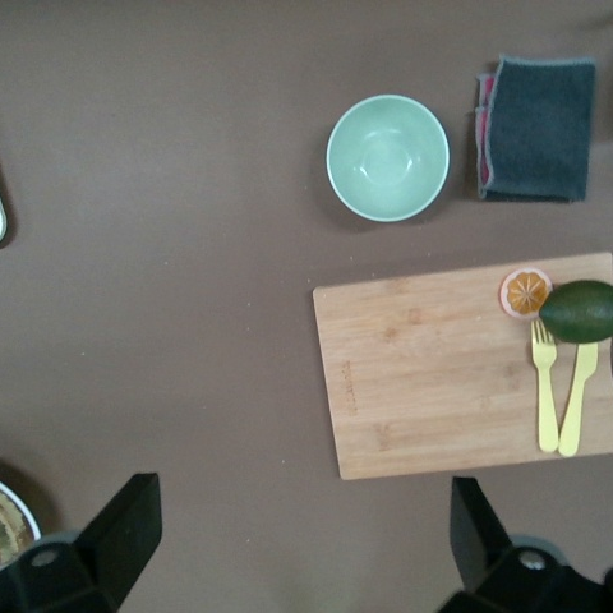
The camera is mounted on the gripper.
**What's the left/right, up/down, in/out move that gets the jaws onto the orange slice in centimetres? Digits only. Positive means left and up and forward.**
-21, 4, 38

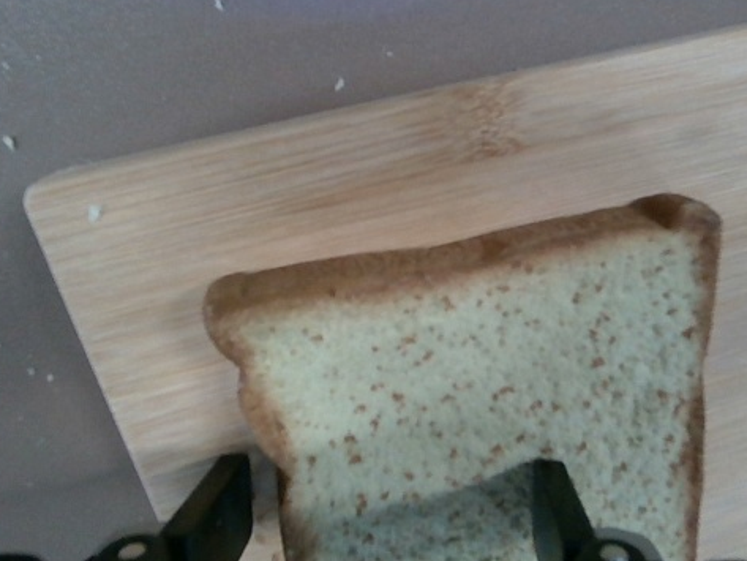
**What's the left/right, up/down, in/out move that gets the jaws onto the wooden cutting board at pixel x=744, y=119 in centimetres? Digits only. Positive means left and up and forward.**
-9, 10, 0

